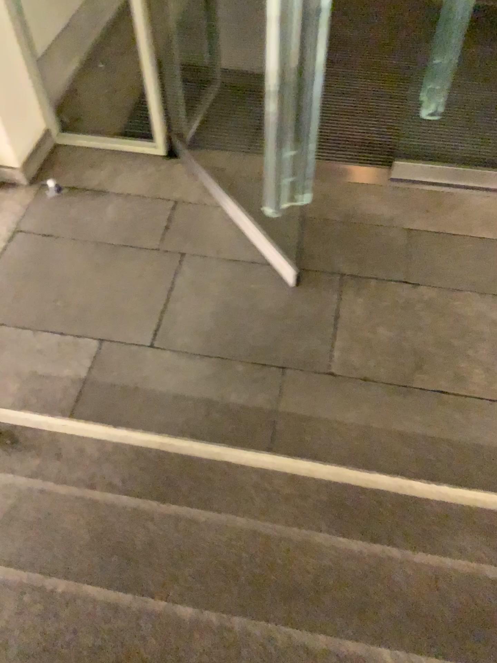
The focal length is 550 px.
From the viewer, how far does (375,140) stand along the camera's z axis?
322cm

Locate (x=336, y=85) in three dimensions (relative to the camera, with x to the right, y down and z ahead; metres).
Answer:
(0.57, -1.54, 3.56)

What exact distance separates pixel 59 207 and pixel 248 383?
146 centimetres

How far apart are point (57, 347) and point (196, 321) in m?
0.61

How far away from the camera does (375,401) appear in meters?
2.20

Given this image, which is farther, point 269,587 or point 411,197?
point 411,197

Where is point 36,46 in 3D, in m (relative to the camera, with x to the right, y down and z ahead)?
(-1.17, -1.53, 3.06)

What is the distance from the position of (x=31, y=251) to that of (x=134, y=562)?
5.70ft

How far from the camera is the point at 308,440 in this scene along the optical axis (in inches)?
82.7

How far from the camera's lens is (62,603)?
1.35 metres

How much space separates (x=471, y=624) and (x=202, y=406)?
3.84ft

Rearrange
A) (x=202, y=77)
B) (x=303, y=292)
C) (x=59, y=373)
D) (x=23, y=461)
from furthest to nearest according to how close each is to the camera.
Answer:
(x=202, y=77), (x=303, y=292), (x=59, y=373), (x=23, y=461)

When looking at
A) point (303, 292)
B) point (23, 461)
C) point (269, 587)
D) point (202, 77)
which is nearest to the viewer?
point (269, 587)

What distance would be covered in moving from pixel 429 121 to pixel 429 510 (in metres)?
2.34

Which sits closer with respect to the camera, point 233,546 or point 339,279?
point 233,546

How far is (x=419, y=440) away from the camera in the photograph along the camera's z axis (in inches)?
82.8

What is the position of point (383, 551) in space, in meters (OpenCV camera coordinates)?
(0.38, 0.64, 1.55)

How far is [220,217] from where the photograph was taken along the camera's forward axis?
2838 millimetres

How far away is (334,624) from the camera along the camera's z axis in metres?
1.43

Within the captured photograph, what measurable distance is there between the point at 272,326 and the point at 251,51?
75.5 inches

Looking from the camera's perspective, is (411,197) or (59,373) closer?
(59,373)

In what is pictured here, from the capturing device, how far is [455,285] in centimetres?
256

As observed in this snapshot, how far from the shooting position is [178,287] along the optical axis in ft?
8.43
